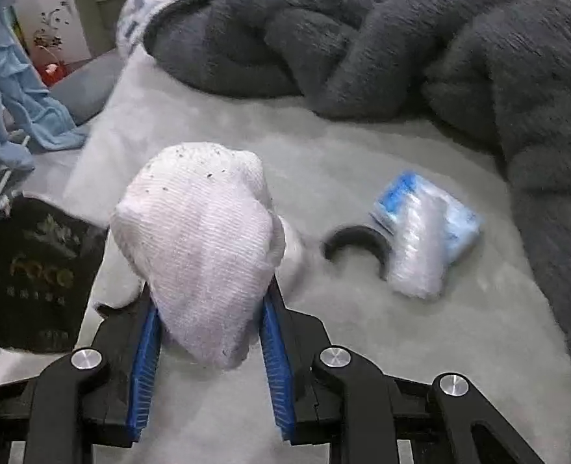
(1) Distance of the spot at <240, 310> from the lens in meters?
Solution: 0.103 meters.
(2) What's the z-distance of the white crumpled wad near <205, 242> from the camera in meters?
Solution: Approximately 0.098 meters.
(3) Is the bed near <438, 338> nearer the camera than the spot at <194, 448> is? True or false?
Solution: False.
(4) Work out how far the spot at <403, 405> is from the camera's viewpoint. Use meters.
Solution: I'd say 0.077 meters.
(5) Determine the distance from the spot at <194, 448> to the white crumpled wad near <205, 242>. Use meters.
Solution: About 0.154 meters apart.
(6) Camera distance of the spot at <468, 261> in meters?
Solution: It's 0.273 meters away.
